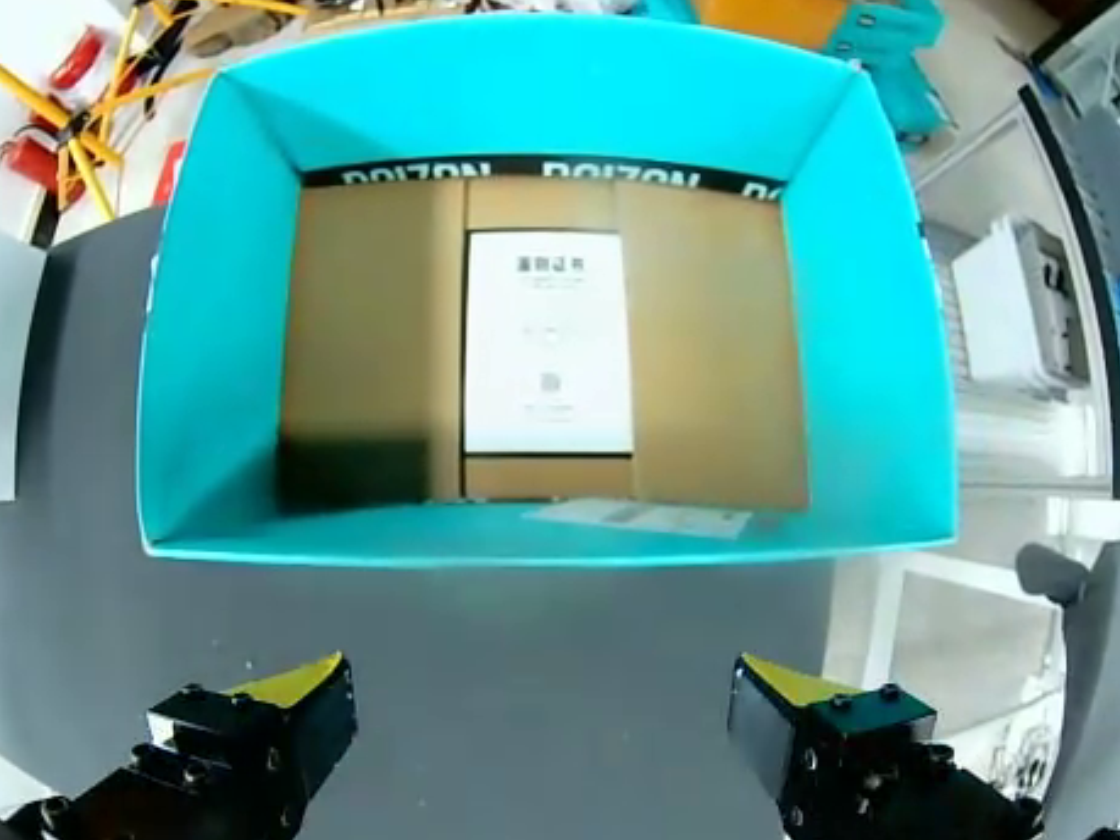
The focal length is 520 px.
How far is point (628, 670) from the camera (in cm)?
35.3
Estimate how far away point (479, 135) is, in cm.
29.2
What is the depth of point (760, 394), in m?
0.348
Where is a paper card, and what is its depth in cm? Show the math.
Position in the image: (547, 347)
Edges: (464, 343), (628, 343)
Span in the image = 628 − 464 = 164 px
Real span ≈ 11.4 cm
Depth = focal length × real span / span in the image = 520 × 11.4 / 164 = 36.1 cm
